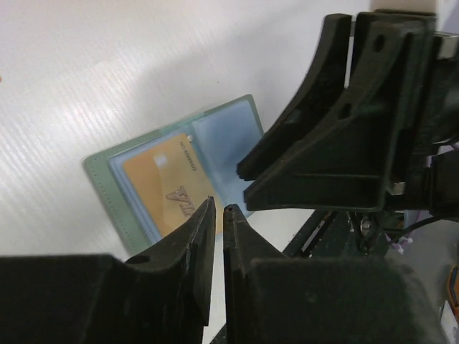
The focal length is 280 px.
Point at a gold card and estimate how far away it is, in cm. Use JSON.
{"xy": [168, 177], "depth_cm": 21.1}
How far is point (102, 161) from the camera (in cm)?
18.9
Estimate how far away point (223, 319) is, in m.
0.24
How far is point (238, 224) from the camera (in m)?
0.11
